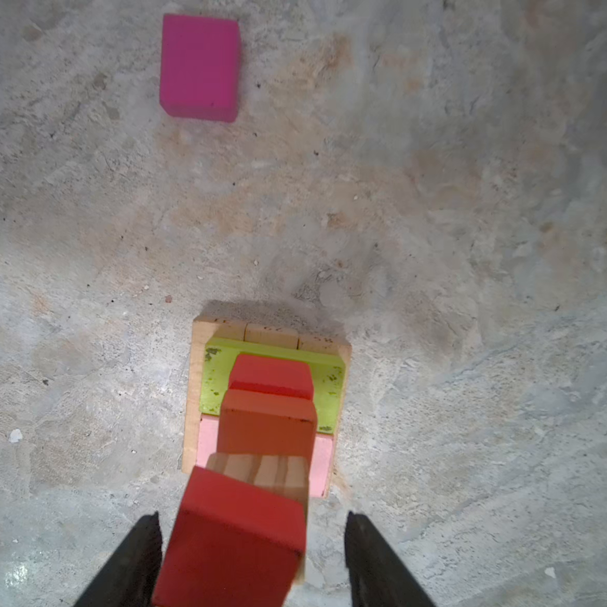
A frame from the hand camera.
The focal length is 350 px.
Prompt: If the magenta wooden block at 200,68 gets towed away from the middle of the image, which side goes last, right or left?
Response: Right

Prompt: If someone blew on the magenta wooden block at 200,68 from the side facing away from the middle of the photo, which way would it drift in the image, right or left?
Response: Right

Prompt: Picture a shutter sliding down over the image from the top. Which gets covered first: the small red wooden cube at 234,551 or the magenta wooden block at 200,68?
Response: The magenta wooden block

